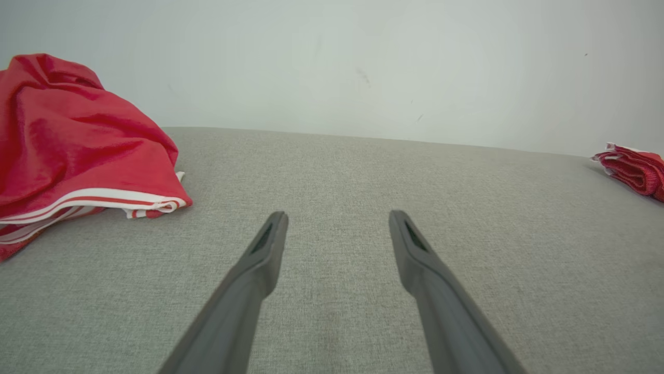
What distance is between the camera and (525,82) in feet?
2.026

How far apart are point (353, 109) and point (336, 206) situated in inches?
16.25

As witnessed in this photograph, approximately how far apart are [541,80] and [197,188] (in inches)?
31.28

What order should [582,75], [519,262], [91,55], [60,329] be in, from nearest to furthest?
[60,329] < [519,262] < [91,55] < [582,75]

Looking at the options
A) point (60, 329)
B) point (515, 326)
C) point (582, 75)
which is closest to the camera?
point (60, 329)

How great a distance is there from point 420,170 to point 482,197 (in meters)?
0.081

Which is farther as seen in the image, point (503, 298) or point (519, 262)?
point (519, 262)

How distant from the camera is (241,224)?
0.765 feet

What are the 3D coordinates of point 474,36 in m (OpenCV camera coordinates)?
(0.321, -0.318, 0.553)

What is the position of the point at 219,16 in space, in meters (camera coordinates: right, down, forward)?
(-0.220, -0.325, 0.501)

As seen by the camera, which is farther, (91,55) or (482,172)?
(91,55)

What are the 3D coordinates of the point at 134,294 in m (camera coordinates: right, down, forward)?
(-0.136, 0.080, 0.174)

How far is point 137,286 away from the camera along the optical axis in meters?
0.178

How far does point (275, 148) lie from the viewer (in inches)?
14.70

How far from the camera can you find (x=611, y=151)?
1.395ft

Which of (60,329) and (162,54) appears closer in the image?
(60,329)

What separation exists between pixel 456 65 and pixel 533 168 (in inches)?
12.04

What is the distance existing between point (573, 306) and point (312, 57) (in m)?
0.565

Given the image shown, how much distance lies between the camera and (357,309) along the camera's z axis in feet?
0.588

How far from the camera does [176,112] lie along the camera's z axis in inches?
23.44

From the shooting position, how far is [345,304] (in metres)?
0.181

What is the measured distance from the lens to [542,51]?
1.897 ft

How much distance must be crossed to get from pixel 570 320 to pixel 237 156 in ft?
1.231
